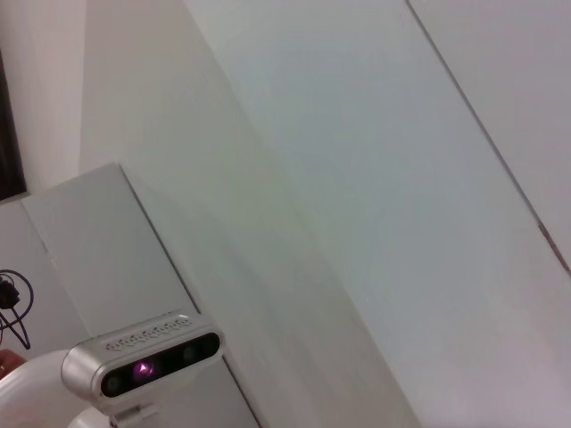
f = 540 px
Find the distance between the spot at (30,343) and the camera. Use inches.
60.6 in.

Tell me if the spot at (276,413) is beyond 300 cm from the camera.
No.

